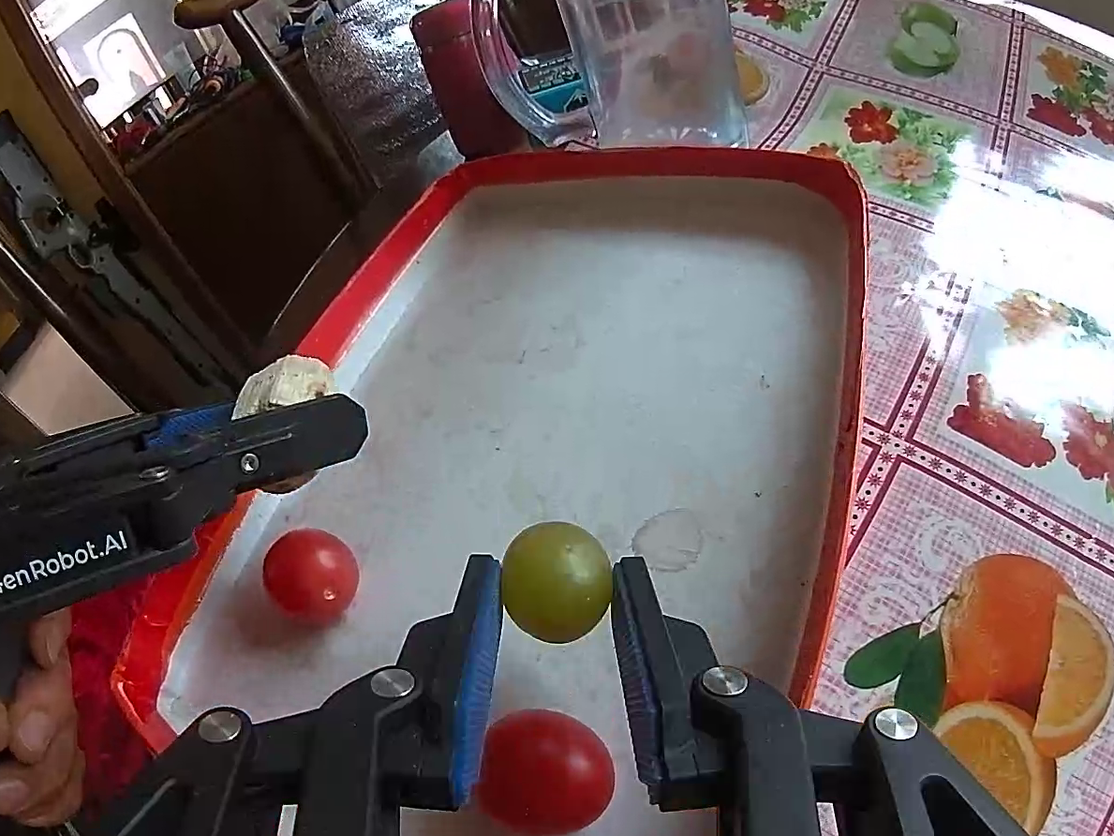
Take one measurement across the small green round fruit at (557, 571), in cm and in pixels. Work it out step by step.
Real span ≈ 2.6 cm
Endpoints: (557, 521), (557, 644)
Apparent span = 644 − 521 = 123 px
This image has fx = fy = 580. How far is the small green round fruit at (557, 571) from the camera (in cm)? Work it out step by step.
Depth = focal length × real span ÷ apparent span = 580 × 2.6 ÷ 123 = 12.3 cm
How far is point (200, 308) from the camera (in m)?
1.018
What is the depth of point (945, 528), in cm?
13.8
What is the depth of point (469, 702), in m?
0.076
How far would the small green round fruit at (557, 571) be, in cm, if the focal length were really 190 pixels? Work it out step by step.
Depth = focal length × real span ÷ apparent span = 190 × 2.6 ÷ 123 = 4.0 cm
